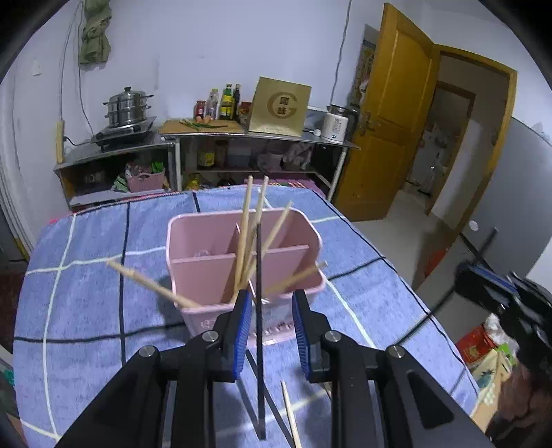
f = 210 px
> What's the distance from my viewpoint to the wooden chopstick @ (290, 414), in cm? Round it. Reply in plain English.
From where the picture was taken, the wooden chopstick @ (290, 414) is about 18 cm away.
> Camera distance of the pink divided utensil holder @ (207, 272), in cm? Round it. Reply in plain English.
The z-distance from the camera to the pink divided utensil holder @ (207, 272) is 20 cm.
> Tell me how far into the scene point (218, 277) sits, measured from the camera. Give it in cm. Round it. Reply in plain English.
The camera is separated from point (218, 277) by 21 cm.
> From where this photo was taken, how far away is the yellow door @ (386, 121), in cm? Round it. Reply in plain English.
Relative to the camera, the yellow door @ (386, 121) sits at a depth of 123 cm.
